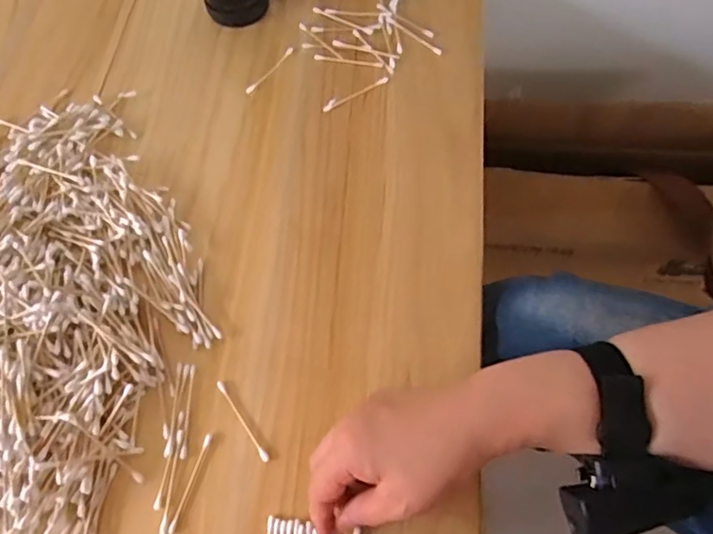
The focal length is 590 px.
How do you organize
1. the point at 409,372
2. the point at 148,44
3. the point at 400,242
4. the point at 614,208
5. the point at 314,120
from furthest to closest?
the point at 614,208
the point at 148,44
the point at 314,120
the point at 400,242
the point at 409,372

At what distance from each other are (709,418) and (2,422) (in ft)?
1.506

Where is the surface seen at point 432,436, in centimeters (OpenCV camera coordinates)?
(4.3, 9.6, 33.6)

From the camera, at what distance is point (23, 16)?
659 mm

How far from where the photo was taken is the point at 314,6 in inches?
25.09

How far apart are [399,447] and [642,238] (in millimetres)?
521

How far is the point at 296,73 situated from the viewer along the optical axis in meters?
0.603

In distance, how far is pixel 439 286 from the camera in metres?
0.496

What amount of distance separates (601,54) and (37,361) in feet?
2.410

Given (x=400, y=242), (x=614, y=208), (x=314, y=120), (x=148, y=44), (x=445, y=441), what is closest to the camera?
(x=445, y=441)

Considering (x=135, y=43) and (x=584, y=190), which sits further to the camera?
(x=584, y=190)

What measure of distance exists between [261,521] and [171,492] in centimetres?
7.0

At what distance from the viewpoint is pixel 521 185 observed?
731mm

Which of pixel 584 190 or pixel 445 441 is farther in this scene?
pixel 584 190

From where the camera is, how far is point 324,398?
45.0 centimetres

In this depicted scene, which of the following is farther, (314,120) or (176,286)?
(314,120)

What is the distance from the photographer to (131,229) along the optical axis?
0.502 metres

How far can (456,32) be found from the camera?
63.2 cm

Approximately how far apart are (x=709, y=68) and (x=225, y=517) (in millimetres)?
788

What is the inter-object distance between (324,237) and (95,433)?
240 millimetres

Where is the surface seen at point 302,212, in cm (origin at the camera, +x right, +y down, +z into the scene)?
(-4.9, -4.9, 52.6)

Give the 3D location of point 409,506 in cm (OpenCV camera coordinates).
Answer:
(3.0, 13.8, 33.9)

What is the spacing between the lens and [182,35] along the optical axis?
0.639 metres
